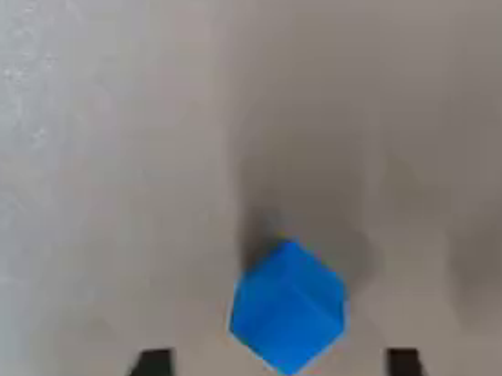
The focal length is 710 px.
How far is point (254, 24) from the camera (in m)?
0.15
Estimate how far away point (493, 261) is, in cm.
17.7
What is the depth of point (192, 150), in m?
0.17
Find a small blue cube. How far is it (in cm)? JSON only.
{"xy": [291, 300], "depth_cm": 15.7}
